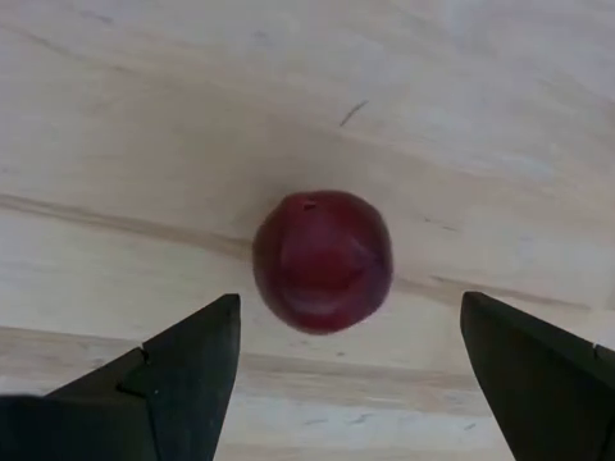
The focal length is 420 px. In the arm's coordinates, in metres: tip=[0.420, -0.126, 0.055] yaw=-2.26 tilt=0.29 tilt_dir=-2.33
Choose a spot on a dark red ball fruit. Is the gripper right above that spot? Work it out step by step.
Dark red ball fruit: pixel (322, 260)
Going straight down, the gripper lands at: (328, 278)
Gap right in the picture ≈ -0.002 m
Gap up in the picture ≈ 0.005 m
Picture right, in the arm's axes = (cos(yaw), sin(yaw)) = (cos(-2.26), sin(-2.26)) = (-0.636, -0.772)
Picture up, in the arm's axes = (-sin(yaw), cos(yaw)) = (0.772, -0.636)
Move = gap right × picture right + gap up × picture up = -0.002 × (-0.636, -0.772) + 0.005 × (0.772, -0.636) = (0.005, -0.002) m
Goal = tip + move = (0.420, -0.126) + (0.005, -0.002) = (0.425, -0.128) m
Length of the move = √(0.005² + (-0.002)²) = 0.005 m
Lined up (within 0.02 m)? 0.005 < 0.02, so yes
